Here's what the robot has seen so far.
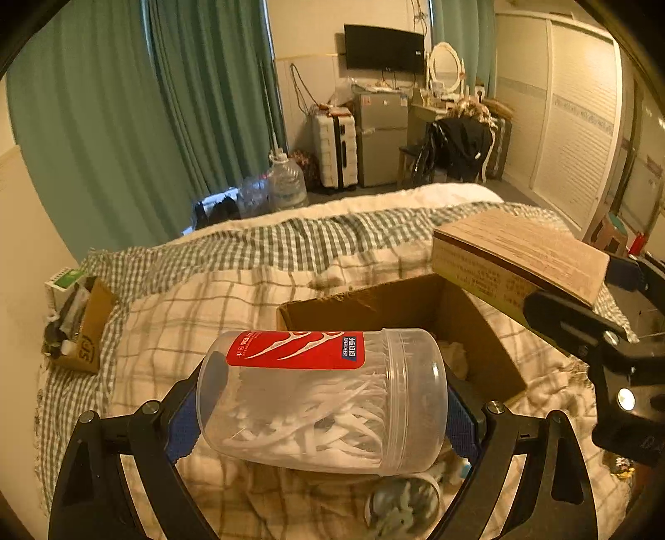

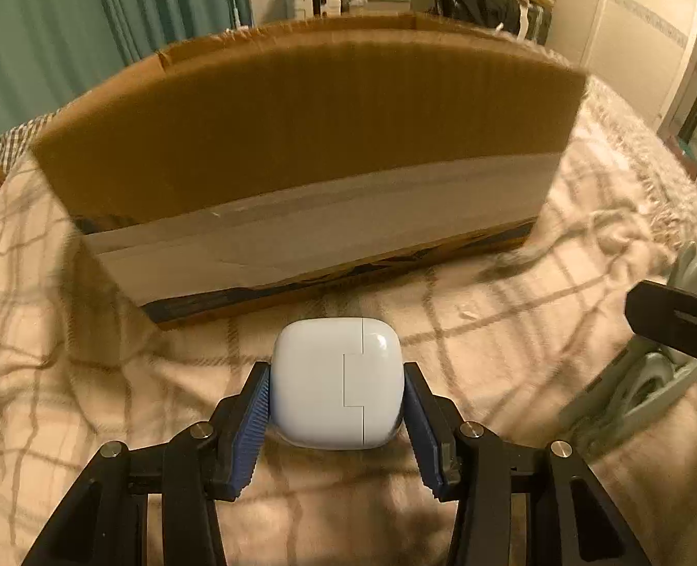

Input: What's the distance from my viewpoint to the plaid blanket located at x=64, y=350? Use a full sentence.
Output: The plaid blanket located at x=64, y=350 sits 13.4 centimeters from the camera.
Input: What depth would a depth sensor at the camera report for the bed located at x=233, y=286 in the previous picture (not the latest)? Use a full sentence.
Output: The distance from the camera to the bed located at x=233, y=286 in the previous picture (not the latest) comes out to 39.1 centimeters.
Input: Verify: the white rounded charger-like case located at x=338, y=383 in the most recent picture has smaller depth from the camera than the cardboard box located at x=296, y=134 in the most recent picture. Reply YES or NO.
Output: NO.
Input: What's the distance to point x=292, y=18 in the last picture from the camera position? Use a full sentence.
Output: The picture puts point x=292, y=18 in the last picture at a depth of 18.2 centimeters.
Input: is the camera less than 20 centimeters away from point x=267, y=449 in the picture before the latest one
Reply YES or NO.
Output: YES.
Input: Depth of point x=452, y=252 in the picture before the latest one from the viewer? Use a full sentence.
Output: Point x=452, y=252 in the picture before the latest one sits 12.7 centimeters from the camera.
